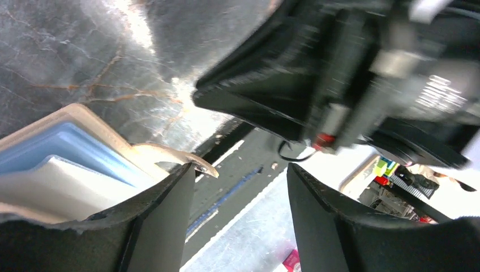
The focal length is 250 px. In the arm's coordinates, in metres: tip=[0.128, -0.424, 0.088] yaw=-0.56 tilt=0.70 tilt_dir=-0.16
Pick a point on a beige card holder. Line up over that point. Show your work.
Beige card holder: pixel (75, 113)
Going straight down, the gripper lands at: (180, 113)
Gap right in the image ≈ -0.068 m
Gap up in the image ≈ 0.037 m
Image right, in the arm's axes = (cos(yaw), sin(yaw)) = (cos(-0.56), sin(-0.56)) = (0.847, -0.531)
Image up, in the arm's axes = (-sin(yaw), cos(yaw)) = (0.531, 0.847)
Move = gap right × image right + gap up × image up = -0.068 × (0.847, -0.531) + 0.037 × (0.531, 0.847) = (-0.038, 0.067) m
Goal = tip + move = (0.128, -0.424) + (-0.038, 0.067) = (0.090, -0.357) m
Distance to move = √((-0.038)² + 0.067²) = 0.077 m
Lined up to begin with (within 0.02 m)? 0.077 ≥ 0.02, so no
